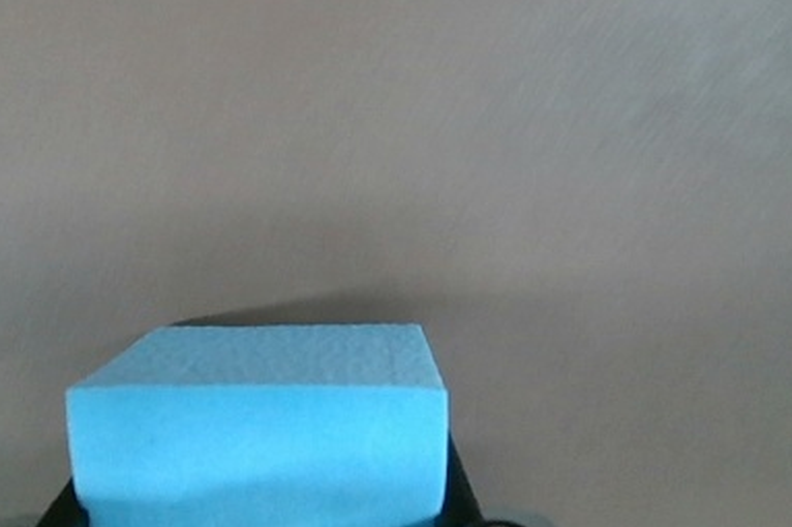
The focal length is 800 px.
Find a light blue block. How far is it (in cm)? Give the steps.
Location: (261, 468)
Edges: (79, 494), (441, 494)
Apparent size = 441 − 79 = 362 px
True size ≈ 5.7 cm
Depth = focal length × true size / apparent size = 800 × 5.7 / 362 = 12.6 cm
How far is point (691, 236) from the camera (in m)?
0.178
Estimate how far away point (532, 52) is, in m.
0.181
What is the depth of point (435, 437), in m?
0.120
